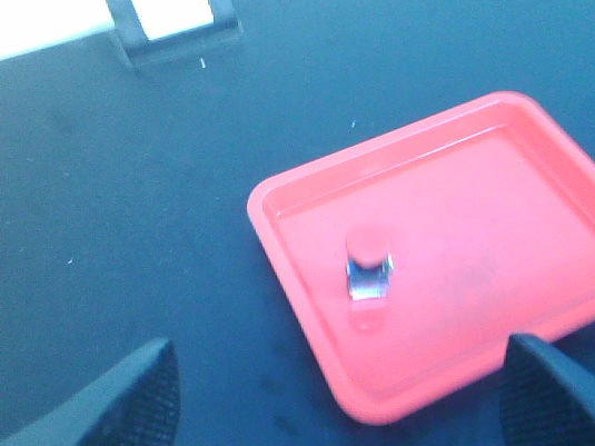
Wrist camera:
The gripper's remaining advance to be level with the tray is 39 cm.
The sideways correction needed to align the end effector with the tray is 17 cm to the right.
